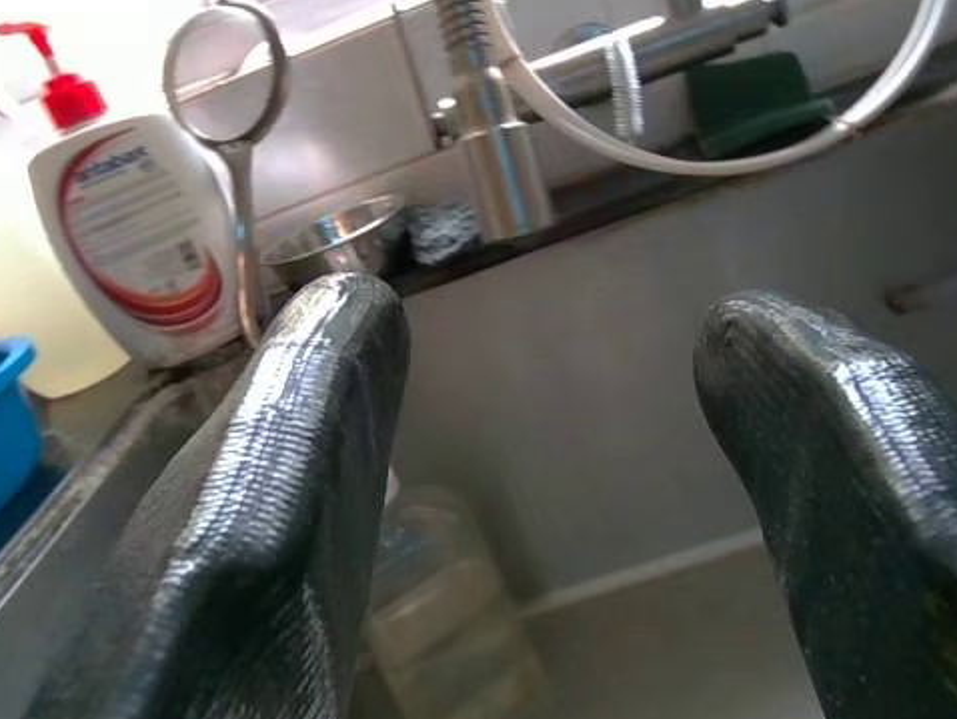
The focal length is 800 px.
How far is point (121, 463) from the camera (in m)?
0.365
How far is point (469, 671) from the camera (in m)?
0.423
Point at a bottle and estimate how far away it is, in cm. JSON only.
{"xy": [443, 619], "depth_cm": 41.2}
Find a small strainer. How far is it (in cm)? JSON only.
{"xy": [225, 79], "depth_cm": 44.4}
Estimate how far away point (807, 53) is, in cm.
44.5
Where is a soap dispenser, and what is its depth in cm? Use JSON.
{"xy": [129, 239], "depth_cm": 41.5}
